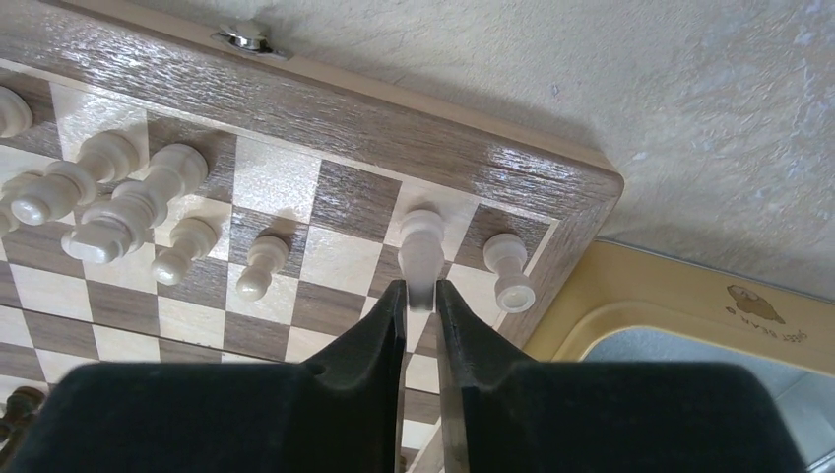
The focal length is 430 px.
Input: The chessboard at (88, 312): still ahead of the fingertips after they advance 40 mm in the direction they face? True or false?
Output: false
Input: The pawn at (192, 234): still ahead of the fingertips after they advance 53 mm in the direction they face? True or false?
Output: false
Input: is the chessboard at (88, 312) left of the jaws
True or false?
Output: true
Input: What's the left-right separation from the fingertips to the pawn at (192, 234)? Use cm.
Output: 8.9 left
